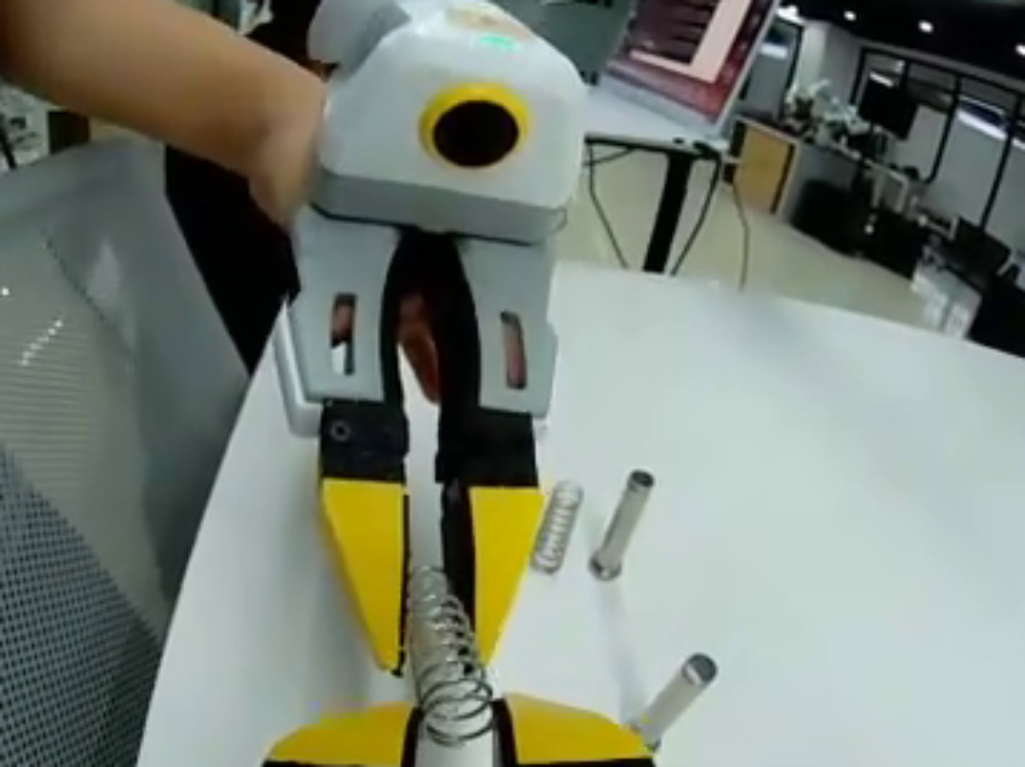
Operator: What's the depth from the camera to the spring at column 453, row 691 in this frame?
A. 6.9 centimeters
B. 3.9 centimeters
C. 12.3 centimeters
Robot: C
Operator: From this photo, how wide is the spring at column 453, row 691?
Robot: 1.7 centimeters
